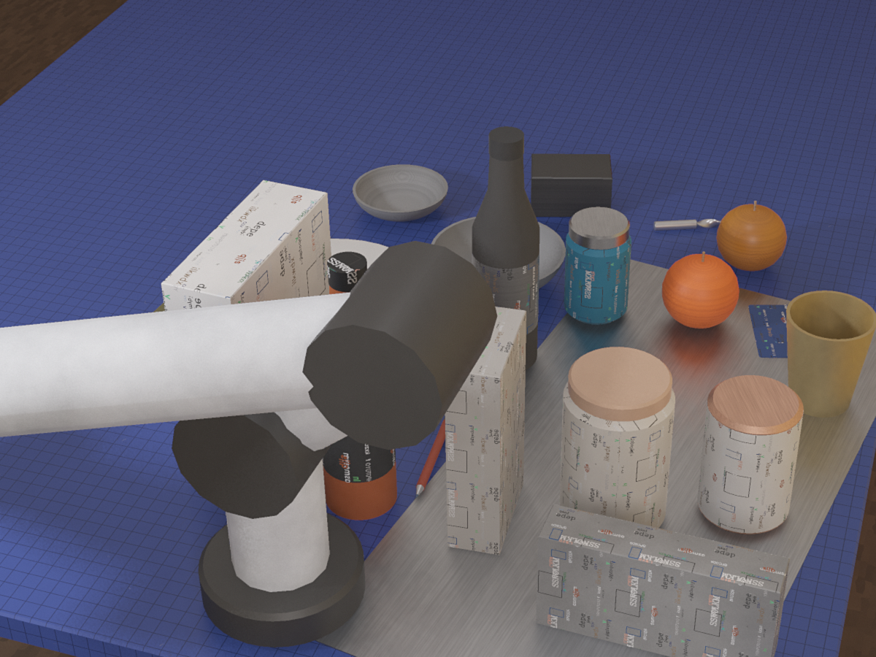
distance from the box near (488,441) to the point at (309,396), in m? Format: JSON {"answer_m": 0.21}
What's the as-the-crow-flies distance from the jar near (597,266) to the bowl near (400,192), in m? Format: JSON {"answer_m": 0.33}
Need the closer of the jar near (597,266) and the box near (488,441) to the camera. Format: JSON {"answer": "box"}
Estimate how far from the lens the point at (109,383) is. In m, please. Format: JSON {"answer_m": 1.04}
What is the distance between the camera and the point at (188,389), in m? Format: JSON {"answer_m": 1.04}
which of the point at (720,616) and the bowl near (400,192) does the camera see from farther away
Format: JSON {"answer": "bowl near (400,192)"}
